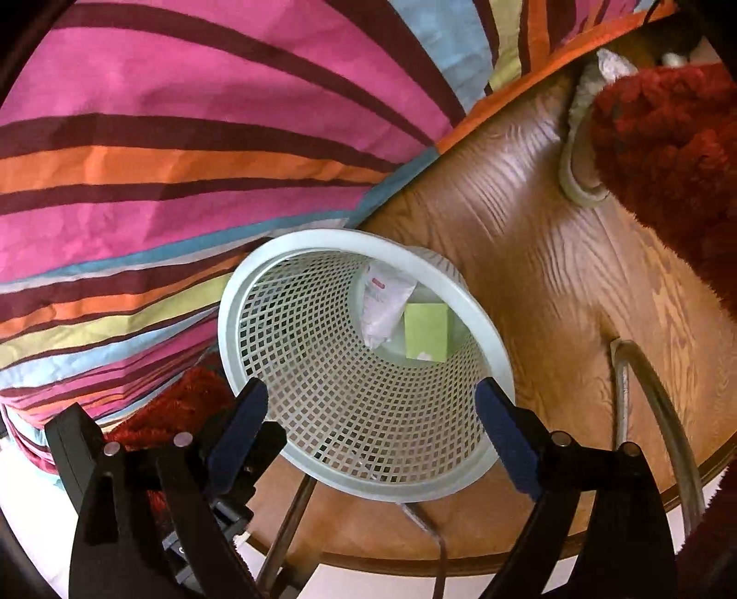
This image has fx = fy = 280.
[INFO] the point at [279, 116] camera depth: 8.7 cm.
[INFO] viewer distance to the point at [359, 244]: 15.2 cm.
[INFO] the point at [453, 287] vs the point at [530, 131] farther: The point at [530, 131].
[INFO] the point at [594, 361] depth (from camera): 32.3 cm.
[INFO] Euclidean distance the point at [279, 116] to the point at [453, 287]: 11.3 cm.
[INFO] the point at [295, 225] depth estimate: 19.3 cm.
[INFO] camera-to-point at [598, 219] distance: 27.0 cm.
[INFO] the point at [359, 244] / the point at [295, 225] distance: 6.8 cm.
